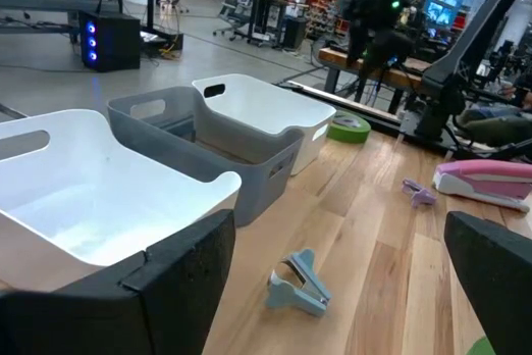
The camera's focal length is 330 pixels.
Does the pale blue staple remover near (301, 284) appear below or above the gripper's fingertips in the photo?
below
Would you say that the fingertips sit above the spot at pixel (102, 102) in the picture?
no
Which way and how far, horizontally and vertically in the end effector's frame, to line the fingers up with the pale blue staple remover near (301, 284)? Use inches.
0.8 left; 5.2 down
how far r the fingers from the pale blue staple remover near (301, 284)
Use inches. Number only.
7.7
